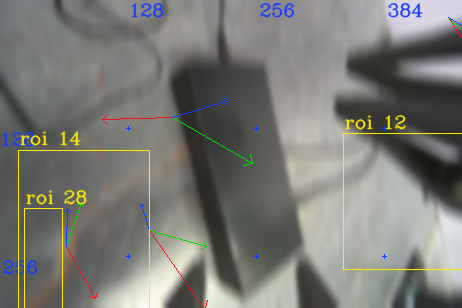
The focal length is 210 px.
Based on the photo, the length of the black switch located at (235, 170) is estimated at 137 mm.
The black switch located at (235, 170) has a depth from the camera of 135 mm.
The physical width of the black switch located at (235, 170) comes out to 68 mm.
